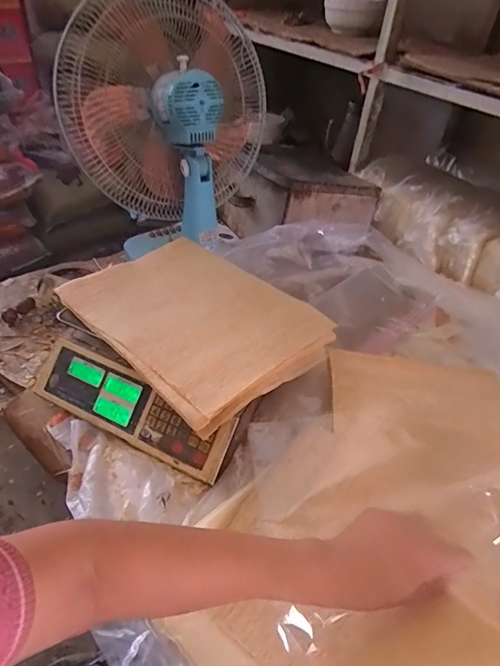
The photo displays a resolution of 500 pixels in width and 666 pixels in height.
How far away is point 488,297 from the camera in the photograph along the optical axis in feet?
3.112

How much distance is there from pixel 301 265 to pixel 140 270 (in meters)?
0.412

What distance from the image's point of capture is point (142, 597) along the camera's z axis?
0.313 m

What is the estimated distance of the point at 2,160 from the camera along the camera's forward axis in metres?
1.440

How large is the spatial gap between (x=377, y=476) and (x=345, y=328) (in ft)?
1.182

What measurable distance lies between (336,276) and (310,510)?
23.44 inches

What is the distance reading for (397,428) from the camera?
0.597 meters

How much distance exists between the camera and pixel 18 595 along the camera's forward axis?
9.40 inches

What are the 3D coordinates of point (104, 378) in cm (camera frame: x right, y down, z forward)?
(-21.8, 6.8, 62.8)

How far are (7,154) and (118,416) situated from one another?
1.255 meters

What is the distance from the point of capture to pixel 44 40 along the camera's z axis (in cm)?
184.5

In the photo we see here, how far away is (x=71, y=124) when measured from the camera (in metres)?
0.833

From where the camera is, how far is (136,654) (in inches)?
17.39

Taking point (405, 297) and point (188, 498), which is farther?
point (405, 297)

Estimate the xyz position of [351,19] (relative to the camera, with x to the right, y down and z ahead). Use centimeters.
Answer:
(26.7, -83.0, 121.3)

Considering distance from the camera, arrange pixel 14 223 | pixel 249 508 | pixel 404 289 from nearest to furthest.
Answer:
pixel 249 508 → pixel 404 289 → pixel 14 223

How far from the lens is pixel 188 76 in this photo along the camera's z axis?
0.723 meters

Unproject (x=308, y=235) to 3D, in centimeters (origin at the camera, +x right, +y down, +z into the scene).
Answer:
(13.3, -22.5, 102.6)

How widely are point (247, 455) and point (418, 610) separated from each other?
11.53 inches

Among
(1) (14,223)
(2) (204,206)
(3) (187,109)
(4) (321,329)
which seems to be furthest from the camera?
(1) (14,223)

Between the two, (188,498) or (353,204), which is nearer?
(188,498)

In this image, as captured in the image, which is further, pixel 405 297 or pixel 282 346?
pixel 405 297

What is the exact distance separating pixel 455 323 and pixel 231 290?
0.455 metres
